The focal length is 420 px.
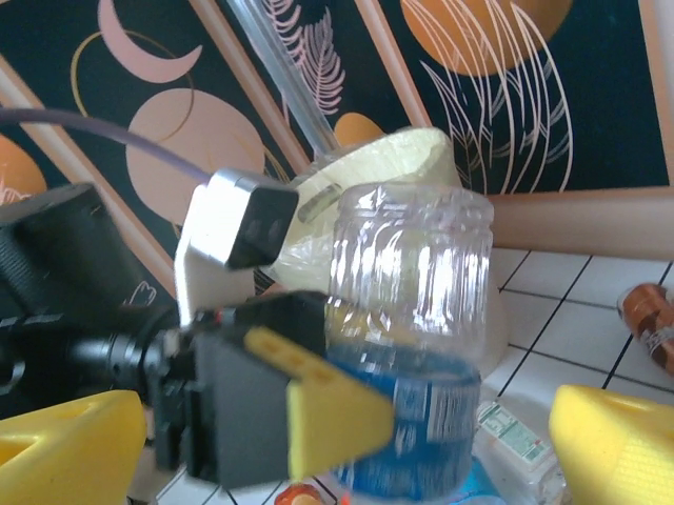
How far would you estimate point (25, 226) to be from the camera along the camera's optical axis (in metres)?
0.18

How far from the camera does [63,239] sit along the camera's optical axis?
0.629 feet

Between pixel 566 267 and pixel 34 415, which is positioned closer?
pixel 34 415

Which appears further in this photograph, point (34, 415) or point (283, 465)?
point (283, 465)

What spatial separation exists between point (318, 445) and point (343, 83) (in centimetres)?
73.6

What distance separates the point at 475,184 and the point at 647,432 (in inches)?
27.02

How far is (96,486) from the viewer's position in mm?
77

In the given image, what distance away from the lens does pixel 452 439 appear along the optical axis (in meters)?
0.15

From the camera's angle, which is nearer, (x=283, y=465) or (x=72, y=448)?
(x=72, y=448)

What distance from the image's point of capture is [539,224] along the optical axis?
2.197 feet

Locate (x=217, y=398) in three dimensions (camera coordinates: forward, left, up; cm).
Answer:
(15.1, 4.3, -5.1)

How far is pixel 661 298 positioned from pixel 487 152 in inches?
12.40

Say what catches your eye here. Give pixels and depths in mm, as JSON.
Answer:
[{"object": "bin", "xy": [391, 157], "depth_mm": 617}, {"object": "brown bottle", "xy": [649, 320], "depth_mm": 435}]

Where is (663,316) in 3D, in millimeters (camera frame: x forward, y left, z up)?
(427, -340, -62)

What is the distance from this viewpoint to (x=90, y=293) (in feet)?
0.67

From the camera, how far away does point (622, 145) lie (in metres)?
0.51

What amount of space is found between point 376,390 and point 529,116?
1.764 feet

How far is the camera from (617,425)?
7.1cm
